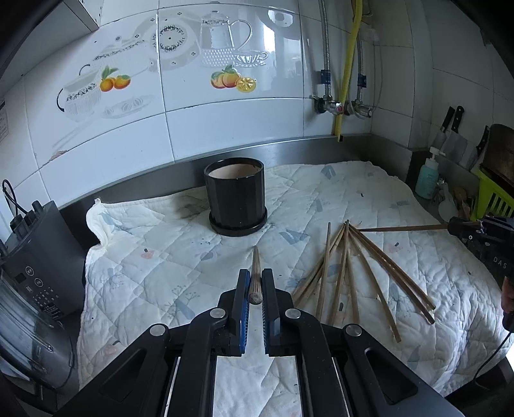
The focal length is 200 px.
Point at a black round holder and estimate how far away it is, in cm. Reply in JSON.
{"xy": [234, 181], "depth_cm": 29.1}
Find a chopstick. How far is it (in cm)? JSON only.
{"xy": [352, 238], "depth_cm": 32.0}
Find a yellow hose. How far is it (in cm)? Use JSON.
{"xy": [345, 75], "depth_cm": 38.3}
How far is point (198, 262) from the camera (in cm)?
30.0
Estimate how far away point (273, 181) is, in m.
0.459
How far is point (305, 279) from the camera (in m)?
0.264
